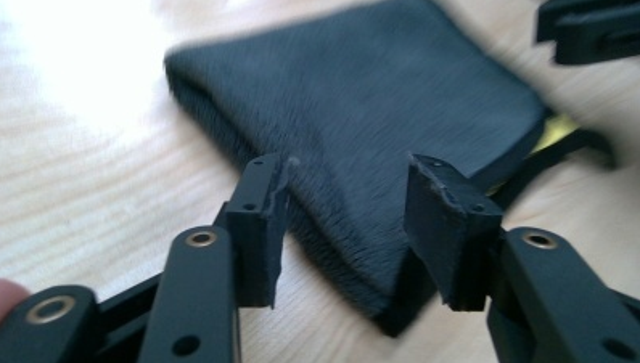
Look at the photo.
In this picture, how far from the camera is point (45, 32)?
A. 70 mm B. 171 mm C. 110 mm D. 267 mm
B. 171 mm
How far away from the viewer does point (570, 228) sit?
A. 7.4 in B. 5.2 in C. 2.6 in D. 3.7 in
A. 7.4 in
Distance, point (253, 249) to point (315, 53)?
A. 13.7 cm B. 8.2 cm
A. 13.7 cm
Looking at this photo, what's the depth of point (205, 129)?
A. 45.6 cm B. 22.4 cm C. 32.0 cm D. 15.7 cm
D. 15.7 cm
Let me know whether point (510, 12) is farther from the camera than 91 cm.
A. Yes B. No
B. No
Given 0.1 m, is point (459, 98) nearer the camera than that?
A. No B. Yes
A. No
